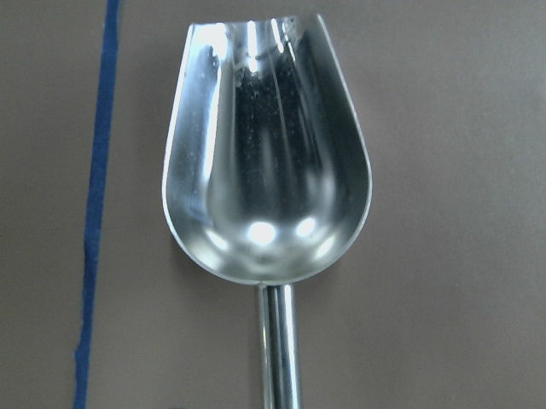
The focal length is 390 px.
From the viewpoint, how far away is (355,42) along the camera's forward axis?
22.6 cm

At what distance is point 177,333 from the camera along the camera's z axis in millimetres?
227

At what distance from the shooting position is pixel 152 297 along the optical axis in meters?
0.228

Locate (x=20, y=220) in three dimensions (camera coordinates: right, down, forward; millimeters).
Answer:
(-149, 10, 231)

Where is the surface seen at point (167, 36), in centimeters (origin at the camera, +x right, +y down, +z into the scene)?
(-6.2, -9.7, 23.0)

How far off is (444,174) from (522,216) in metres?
0.050

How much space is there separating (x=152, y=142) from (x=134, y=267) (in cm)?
7.3

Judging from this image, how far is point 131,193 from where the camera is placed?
9.03 inches

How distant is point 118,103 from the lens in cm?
23.0

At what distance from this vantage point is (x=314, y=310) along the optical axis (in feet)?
0.740

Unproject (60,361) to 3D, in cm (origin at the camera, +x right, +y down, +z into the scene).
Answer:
(-12.4, 9.2, 22.9)

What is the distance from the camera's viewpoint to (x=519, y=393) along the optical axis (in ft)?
0.728

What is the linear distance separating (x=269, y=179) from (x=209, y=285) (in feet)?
0.231

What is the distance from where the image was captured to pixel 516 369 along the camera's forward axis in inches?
8.75

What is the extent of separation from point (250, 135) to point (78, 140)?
0.102 meters

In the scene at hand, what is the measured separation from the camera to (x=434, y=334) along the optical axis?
0.734ft

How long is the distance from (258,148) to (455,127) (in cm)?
11.2

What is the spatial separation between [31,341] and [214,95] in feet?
0.586
